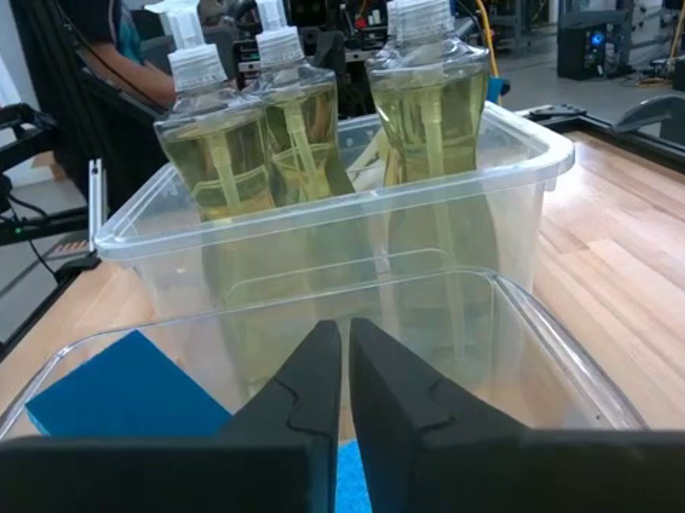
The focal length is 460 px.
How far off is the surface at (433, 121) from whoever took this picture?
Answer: 9.5 in.
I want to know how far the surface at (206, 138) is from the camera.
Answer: 9.3 in.
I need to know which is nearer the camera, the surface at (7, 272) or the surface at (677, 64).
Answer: The surface at (7, 272).
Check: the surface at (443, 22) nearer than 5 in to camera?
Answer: No.
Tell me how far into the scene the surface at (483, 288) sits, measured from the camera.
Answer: 10.4 in.
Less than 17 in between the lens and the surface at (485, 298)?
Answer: Yes.
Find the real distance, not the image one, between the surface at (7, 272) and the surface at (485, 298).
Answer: 141.2 in.
